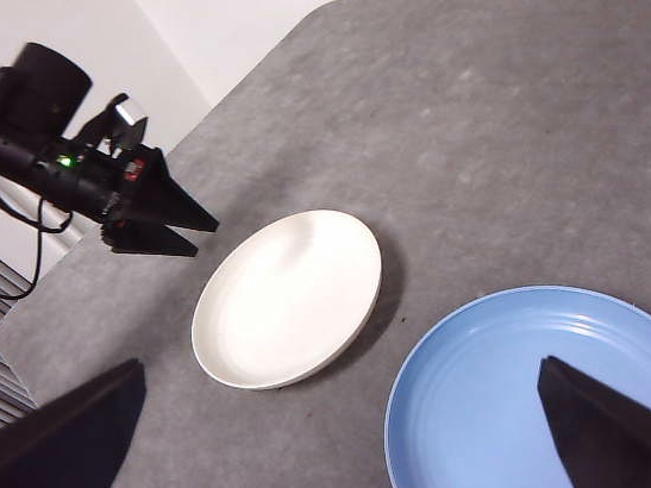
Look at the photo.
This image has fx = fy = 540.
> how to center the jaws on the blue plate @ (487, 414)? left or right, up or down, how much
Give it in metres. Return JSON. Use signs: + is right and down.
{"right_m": 0.099, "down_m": 0.168}
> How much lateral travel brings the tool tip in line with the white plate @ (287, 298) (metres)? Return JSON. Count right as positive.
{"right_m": -0.053}
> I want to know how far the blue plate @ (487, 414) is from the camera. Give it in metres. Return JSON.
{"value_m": 0.366}
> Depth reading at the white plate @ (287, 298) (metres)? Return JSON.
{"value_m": 0.523}
